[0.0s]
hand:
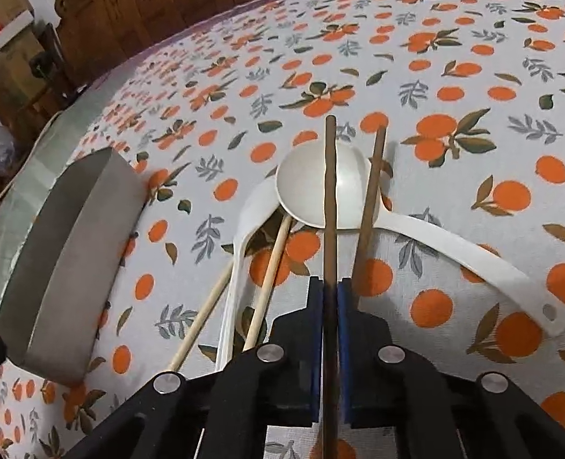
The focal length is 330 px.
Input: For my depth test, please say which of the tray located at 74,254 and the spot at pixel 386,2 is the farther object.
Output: the spot at pixel 386,2
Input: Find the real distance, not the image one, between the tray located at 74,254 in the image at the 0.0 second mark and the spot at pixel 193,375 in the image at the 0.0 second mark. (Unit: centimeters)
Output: approximately 13.2 centimeters
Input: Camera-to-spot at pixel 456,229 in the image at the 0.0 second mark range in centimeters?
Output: approximately 15.1 centimeters
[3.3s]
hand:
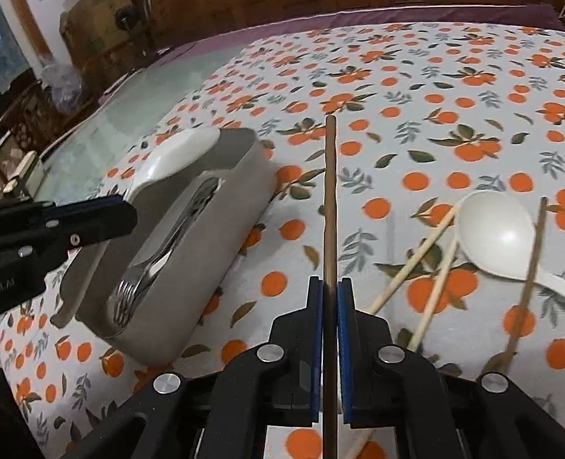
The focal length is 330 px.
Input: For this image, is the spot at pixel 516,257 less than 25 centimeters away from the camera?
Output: yes
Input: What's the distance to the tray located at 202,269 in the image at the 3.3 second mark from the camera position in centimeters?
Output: approximately 23.3 centimeters
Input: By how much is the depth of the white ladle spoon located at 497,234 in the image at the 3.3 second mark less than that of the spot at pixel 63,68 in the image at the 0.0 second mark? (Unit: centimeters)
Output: 136.8 centimeters
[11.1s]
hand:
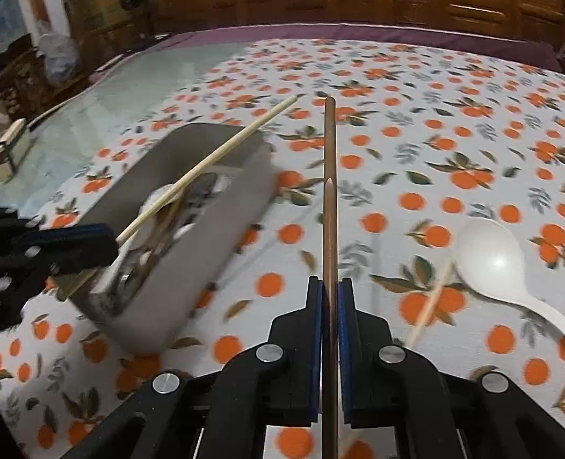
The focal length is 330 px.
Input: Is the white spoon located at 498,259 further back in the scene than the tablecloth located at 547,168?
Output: no
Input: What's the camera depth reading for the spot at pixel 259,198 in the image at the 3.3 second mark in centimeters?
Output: approximately 27.7 centimeters
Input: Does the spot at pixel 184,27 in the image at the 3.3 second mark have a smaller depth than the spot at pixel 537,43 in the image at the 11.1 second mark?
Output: no
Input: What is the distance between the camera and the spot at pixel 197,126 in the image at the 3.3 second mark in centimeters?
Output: approximately 46.2 centimeters
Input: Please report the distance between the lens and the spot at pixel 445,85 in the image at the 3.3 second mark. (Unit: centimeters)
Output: approximately 32.2 centimeters
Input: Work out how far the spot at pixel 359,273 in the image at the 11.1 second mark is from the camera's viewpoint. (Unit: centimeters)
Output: approximately 23.0 centimeters
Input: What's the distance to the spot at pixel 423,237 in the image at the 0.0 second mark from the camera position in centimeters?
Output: approximately 14.6 centimeters
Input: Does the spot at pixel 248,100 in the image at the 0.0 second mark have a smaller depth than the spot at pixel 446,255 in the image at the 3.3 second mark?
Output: no
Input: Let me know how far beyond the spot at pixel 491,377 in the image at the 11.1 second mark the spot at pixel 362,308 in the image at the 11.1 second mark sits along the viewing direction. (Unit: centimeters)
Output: approximately 14.9 centimeters
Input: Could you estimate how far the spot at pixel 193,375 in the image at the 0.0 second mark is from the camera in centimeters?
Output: approximately 17.3 centimeters
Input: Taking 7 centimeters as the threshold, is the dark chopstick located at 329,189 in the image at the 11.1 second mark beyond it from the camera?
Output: yes
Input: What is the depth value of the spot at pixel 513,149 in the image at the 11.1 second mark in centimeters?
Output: approximately 28.0 centimeters
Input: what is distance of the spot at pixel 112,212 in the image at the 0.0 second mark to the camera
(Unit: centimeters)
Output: approximately 25.3 centimeters
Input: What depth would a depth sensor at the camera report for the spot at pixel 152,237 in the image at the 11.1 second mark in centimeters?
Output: approximately 27.2 centimeters
